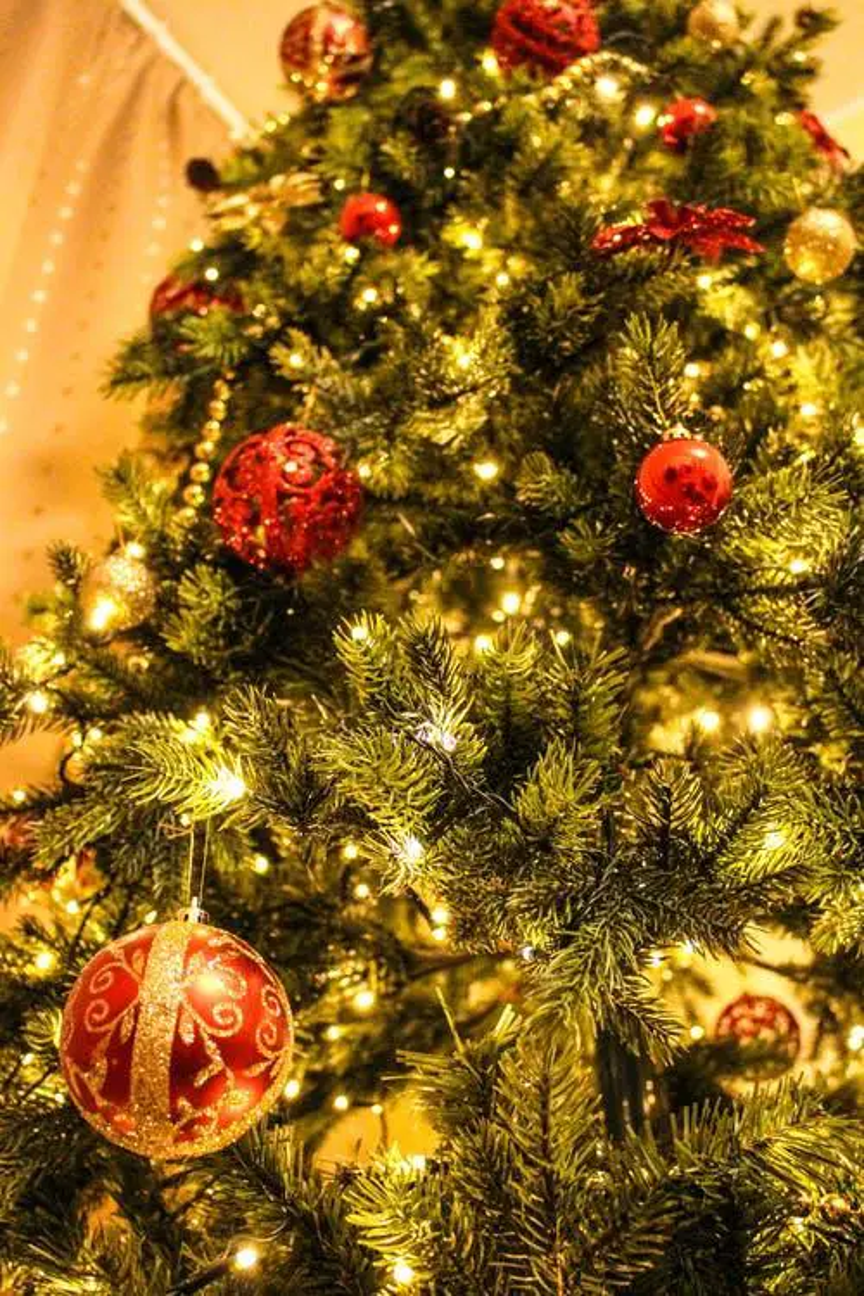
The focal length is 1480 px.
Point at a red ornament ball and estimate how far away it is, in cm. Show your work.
Pixel: (175, 1041)
Edges: (116, 1143), (235, 937)
Size in the image = √((235 - 116)² + (1143 - 937)²) = 238 px
Physical size ≈ 8.8 cm
Distance from the camera = focal length · physical size / size in the image = 1480 · 8.8 / 238 = 54.7 cm
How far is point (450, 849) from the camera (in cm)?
54.1
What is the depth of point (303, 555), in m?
0.716
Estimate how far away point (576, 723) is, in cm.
54.7
